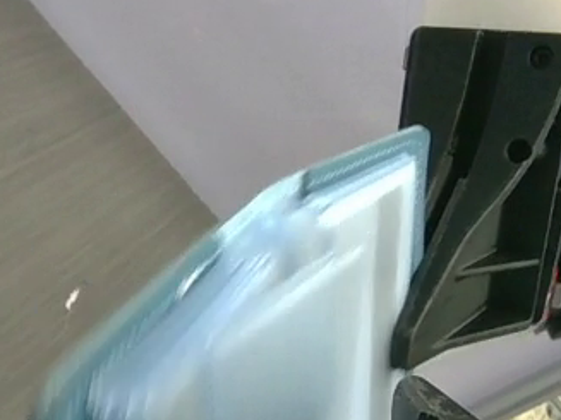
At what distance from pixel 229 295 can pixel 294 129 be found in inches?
30.71

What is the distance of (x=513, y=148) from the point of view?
0.242 metres

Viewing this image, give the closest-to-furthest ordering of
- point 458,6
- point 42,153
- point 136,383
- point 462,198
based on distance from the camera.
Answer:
point 136,383 → point 462,198 → point 458,6 → point 42,153

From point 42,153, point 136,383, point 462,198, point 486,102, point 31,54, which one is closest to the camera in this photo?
point 136,383

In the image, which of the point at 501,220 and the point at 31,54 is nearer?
the point at 501,220

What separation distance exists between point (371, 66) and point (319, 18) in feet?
0.251

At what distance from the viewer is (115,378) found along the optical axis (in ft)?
0.311

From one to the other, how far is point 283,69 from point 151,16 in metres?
0.172

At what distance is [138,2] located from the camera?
0.900 meters

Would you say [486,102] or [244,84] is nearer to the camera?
[486,102]

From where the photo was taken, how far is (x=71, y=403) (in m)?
0.091

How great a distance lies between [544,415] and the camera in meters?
1.039

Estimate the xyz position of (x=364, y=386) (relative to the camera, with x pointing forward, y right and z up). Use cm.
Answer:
(19.1, 2.2, -4.6)

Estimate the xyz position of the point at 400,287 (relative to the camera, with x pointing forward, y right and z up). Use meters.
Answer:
(0.207, 0.034, -0.022)

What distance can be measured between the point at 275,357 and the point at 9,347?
53.5 centimetres

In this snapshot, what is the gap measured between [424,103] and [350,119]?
24.01 inches

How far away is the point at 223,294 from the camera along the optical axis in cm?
11.8

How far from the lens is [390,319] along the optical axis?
204mm

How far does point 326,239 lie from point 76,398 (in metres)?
0.074

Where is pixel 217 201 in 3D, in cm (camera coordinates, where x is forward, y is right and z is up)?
(95.3, -8.1, 0.9)

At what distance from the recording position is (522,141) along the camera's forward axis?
0.786 ft

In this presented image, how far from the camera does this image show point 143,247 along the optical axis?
0.806 metres

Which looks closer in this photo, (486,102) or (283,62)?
(486,102)
